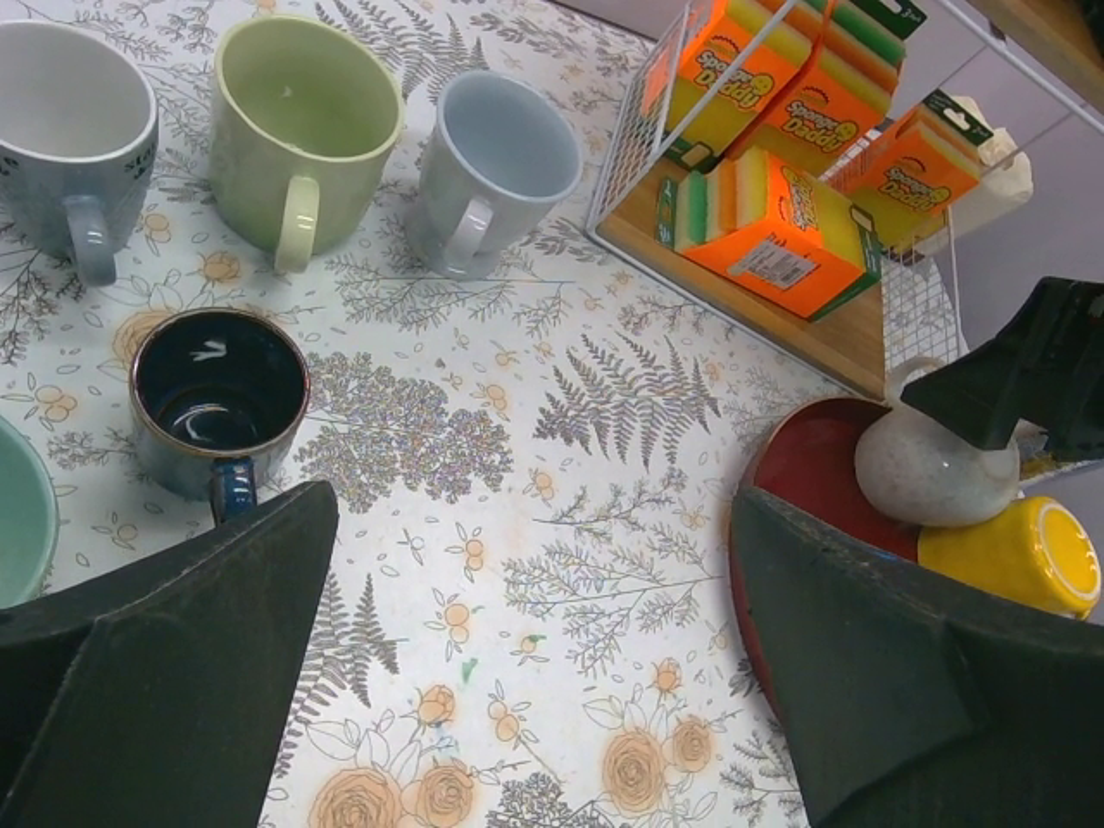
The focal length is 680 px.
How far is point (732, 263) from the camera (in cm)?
50.8
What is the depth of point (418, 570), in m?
0.346
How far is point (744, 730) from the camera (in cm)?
39.9
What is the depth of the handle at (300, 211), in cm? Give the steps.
Actual size ≈ 4.3 cm
Endpoints: (290, 272), (307, 178)
Apparent size = sqrt((307 - 290)^2 + (272 - 178)^2) = 96 px
Depth = focal length * actual size / apparent size = 680 * 4.3 / 96 = 30.5 cm
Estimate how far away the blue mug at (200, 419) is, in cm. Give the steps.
Actual size ≈ 8.2 cm
Endpoints: (161, 483), (263, 319)
Apparent size = sqrt((263 - 161)^2 + (483 - 319)^2) = 193 px
Depth = focal length * actual size / apparent size = 680 * 8.2 / 193 = 28.9 cm
